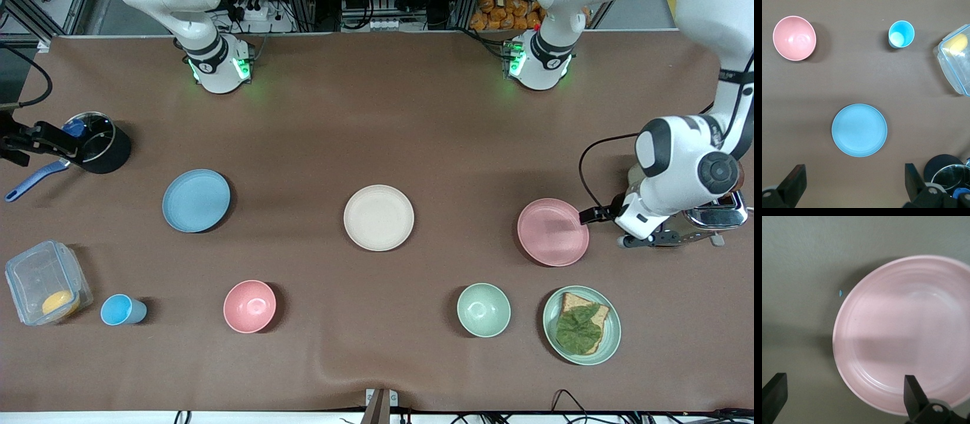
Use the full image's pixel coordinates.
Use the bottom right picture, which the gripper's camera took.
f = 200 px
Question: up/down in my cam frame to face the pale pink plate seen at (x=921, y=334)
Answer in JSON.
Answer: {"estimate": "up"}

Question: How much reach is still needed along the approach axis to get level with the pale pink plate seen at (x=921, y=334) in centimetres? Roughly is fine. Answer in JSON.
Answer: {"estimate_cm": 10}

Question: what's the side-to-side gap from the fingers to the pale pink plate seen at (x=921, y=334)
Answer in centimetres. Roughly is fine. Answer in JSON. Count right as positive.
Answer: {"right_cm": 9}

